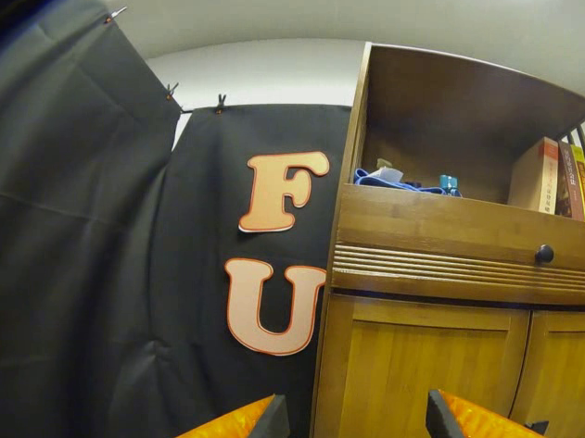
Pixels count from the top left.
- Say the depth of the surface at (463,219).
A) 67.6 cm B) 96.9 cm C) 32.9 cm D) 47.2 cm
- C
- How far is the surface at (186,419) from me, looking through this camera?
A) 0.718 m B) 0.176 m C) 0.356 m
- A
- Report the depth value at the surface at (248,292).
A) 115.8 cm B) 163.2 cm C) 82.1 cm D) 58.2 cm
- C
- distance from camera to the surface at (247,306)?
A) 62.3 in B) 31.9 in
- B
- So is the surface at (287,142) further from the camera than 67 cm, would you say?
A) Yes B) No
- A
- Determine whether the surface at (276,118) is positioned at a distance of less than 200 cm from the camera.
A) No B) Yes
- B
